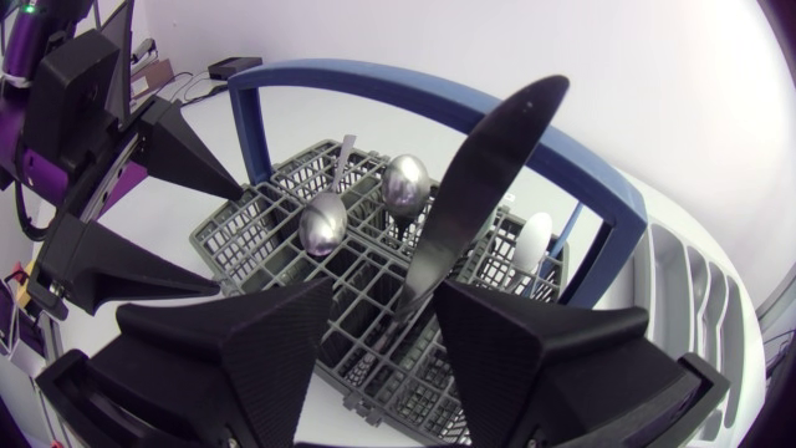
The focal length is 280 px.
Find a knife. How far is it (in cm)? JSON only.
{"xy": [479, 174], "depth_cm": 6.8}
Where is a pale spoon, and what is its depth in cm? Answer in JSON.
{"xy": [535, 237], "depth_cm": 13.6}
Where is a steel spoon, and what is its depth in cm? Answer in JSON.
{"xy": [323, 227], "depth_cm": 15.8}
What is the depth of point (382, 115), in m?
0.549
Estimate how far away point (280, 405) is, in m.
0.063
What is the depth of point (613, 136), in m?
0.439
